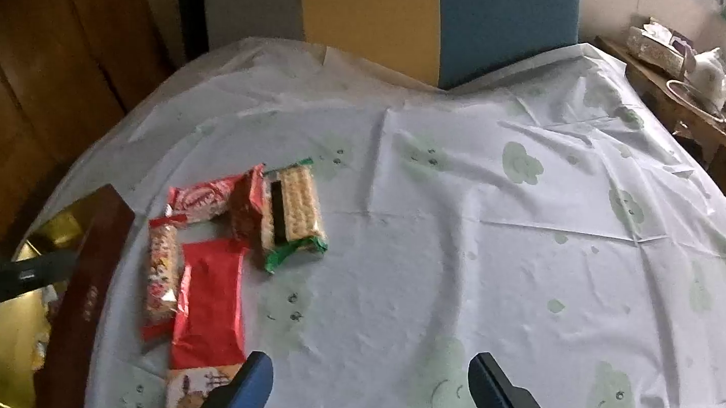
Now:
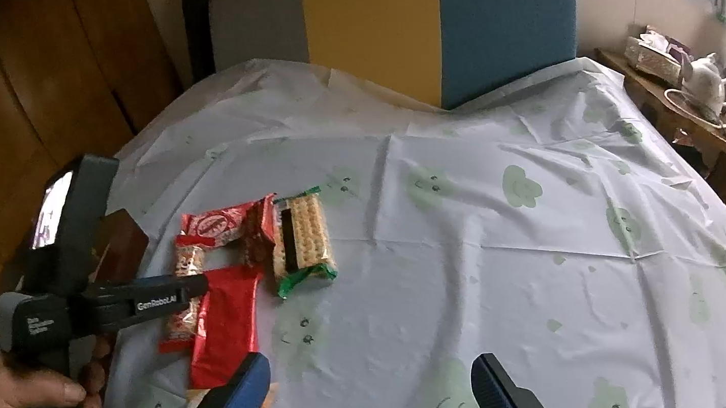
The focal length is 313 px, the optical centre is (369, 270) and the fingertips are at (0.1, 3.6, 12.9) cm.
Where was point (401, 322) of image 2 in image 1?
[394, 298]
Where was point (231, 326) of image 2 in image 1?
[215, 302]
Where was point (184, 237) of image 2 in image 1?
[170, 211]
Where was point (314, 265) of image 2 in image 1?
[303, 238]
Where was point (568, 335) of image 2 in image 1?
[569, 316]
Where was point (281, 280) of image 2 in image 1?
[269, 253]
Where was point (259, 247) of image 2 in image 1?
[247, 219]
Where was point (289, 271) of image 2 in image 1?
[278, 244]
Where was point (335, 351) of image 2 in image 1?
[324, 328]
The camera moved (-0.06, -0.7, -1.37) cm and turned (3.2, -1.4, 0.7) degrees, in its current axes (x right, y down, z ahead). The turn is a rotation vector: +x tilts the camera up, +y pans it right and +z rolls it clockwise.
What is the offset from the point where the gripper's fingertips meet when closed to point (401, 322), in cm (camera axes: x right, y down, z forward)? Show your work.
In image 1: (394, 298)
Lens distortion: small
With the camera's turn undone = (394, 298) rotated by (-3.2, 1.4, -0.7) degrees = (402, 315)
Shift in y = 315 − 322 = -7 px, too small to triangulate
Estimated depth ≈ 22.3 cm
Right of the camera = (x − centre x) × depth / focal length = (401 − 369) × 22.3 / 313 = 2.3 cm
Down from the camera = (y − centre y) × depth / focal length = (322 − 270) × 22.3 / 313 = 3.7 cm
From the fingertips = (right, down, depth) − fingertips = (2.3, 3.7, 22.3) − (0.1, 3.6, 12.9) = (2.2, 0.1, 9.4) cm
Would the fingertips close on that exact spot? no
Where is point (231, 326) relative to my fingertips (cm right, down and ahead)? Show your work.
In image 1: (215, 302)
Lens distortion: too large to triangulate
Estimated depth ≈ 21.8 cm
Right of the camera ≈ -10.5 cm
Down from the camera ≈ 4.2 cm
From the fingertips = (right, down, depth) − fingertips = (-10.5, 4.2, 21.8) − (0.1, 3.6, 12.9) = (-10.6, 0.6, 8.9) cm
Would the fingertips close on that exact spot? no
